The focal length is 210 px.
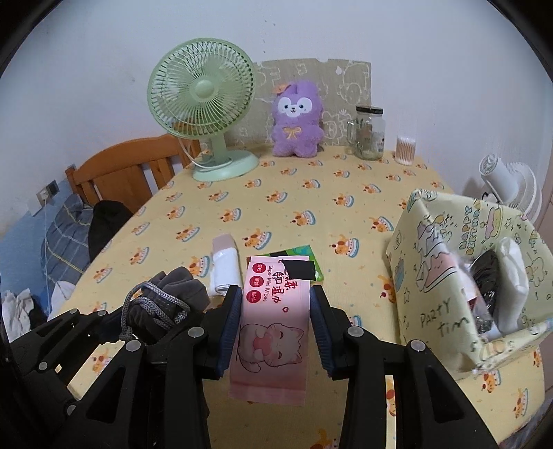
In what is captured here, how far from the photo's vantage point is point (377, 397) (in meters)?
0.04

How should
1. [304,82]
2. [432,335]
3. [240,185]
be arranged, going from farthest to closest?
[304,82] → [240,185] → [432,335]

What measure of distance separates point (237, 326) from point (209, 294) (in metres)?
0.13

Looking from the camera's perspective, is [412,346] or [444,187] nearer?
[412,346]

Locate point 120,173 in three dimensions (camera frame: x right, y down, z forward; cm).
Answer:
(-67.1, -28.3, 71.9)

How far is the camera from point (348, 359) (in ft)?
0.22

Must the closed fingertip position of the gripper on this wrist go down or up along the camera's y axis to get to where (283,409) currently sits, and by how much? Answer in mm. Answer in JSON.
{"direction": "down", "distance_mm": 96}

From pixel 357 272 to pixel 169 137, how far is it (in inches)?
27.69

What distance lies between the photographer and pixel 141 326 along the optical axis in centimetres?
10.1

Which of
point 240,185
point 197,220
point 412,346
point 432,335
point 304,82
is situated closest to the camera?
point 412,346

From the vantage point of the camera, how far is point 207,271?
0.814 feet

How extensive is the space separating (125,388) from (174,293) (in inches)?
3.27

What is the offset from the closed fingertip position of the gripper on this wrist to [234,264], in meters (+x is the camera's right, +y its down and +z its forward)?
(-0.046, -0.007, 0.106)

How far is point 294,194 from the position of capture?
370 mm

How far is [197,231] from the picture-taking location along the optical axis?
315 millimetres

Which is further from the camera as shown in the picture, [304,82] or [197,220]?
[304,82]

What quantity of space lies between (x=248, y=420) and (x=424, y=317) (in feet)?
0.49

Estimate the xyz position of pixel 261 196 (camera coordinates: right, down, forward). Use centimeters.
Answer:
(-2.4, -7.5, 37.7)

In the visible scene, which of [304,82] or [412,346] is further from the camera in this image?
[304,82]

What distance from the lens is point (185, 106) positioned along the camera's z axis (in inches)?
12.23

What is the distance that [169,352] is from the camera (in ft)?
0.20

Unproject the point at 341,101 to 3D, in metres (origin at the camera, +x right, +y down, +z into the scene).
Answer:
(0.190, -0.392, 0.500)

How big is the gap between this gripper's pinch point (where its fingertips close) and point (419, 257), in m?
0.11

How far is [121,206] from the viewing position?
67.8 cm

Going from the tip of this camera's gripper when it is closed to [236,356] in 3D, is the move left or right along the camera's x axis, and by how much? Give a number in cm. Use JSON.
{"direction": "left", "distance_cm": 2.1}

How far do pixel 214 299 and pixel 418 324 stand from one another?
193 millimetres

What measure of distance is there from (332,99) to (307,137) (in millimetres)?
168
